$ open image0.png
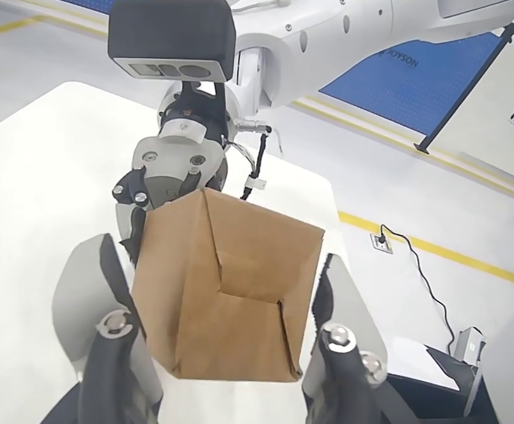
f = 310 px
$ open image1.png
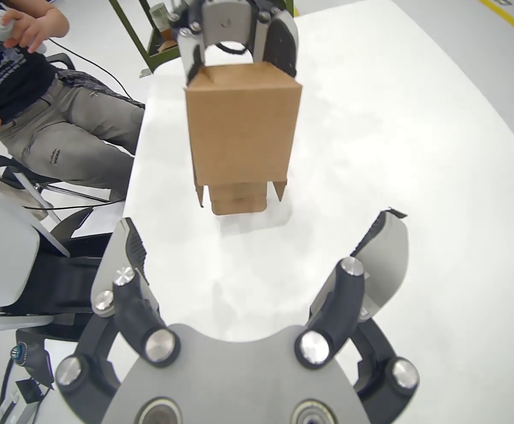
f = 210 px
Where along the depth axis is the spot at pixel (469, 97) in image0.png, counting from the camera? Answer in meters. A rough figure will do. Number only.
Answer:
3.1
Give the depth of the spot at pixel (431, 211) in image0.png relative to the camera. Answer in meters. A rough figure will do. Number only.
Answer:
2.3
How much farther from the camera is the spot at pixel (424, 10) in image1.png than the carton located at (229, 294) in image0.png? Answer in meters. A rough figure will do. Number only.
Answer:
1.1
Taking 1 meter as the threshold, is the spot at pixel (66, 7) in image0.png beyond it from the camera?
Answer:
yes
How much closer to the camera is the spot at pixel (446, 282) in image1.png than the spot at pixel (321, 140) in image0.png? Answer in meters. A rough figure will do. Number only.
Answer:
2.4
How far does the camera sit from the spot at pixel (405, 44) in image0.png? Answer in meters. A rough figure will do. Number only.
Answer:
2.8
